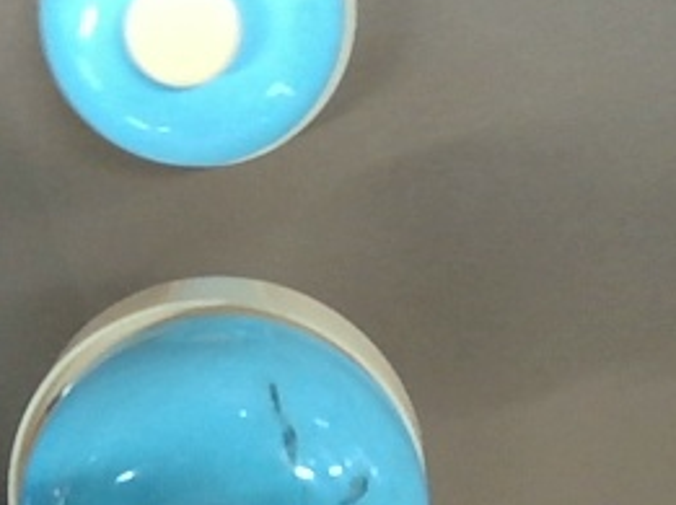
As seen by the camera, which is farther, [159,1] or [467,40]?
[467,40]

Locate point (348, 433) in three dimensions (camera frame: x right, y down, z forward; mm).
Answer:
(1, 22, 124)

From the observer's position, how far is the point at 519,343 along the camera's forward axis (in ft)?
0.780

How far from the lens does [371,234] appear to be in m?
0.228

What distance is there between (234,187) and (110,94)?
0.162 feet

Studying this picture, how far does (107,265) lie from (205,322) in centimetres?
10.3

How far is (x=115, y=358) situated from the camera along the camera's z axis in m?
0.130

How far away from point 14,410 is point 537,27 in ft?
0.487

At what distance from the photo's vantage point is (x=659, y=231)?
231 millimetres

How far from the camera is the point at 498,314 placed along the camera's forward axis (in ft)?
0.771

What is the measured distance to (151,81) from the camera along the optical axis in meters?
0.176

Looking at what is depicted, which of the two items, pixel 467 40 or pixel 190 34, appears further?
pixel 467 40

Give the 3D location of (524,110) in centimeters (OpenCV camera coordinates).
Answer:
(4.1, -3.1, 22.1)

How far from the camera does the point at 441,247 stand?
9.03 inches

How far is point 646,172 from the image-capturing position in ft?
0.743

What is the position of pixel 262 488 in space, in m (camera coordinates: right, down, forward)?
(-0.009, 0.028, 0.119)

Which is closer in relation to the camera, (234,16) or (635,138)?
(234,16)

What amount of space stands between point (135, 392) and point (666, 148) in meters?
0.147

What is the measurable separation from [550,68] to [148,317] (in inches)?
4.68

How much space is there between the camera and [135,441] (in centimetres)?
12.1

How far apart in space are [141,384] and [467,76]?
12.0 centimetres
